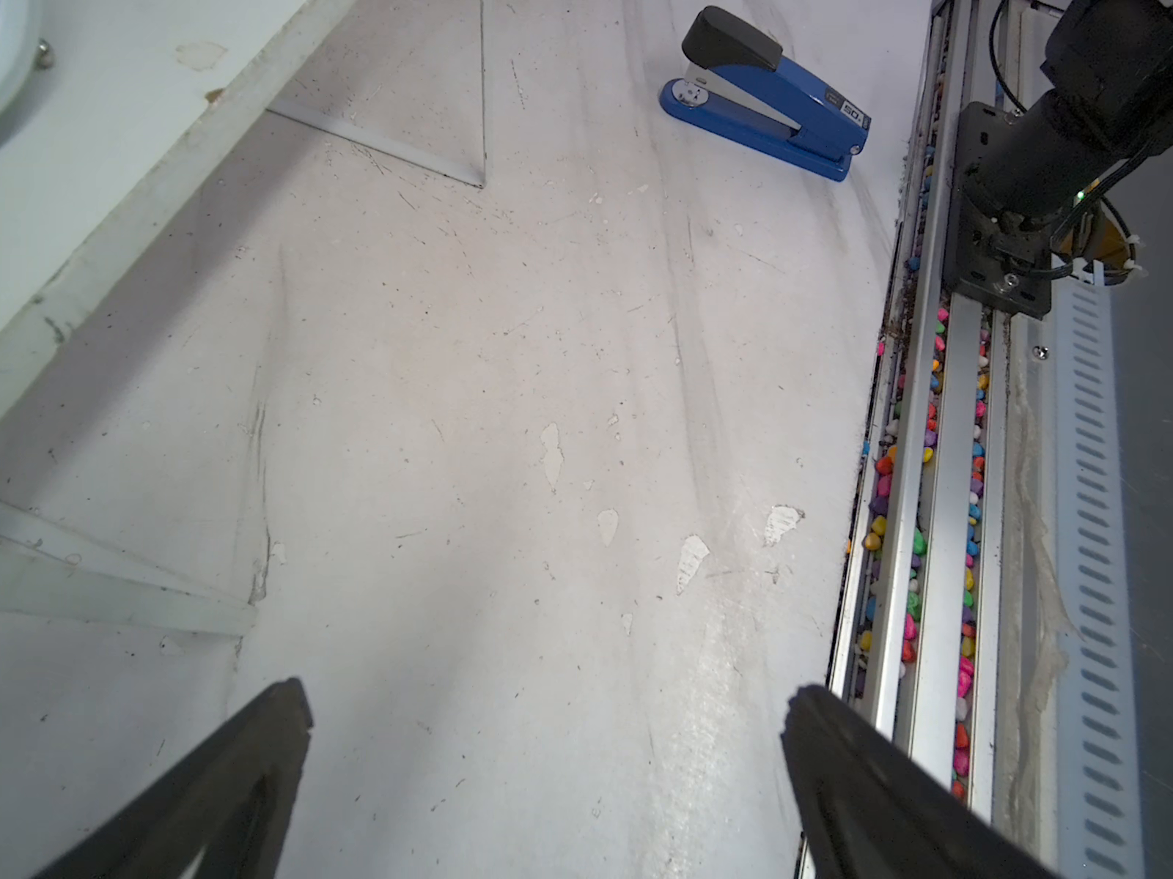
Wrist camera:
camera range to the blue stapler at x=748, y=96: 36.8 cm
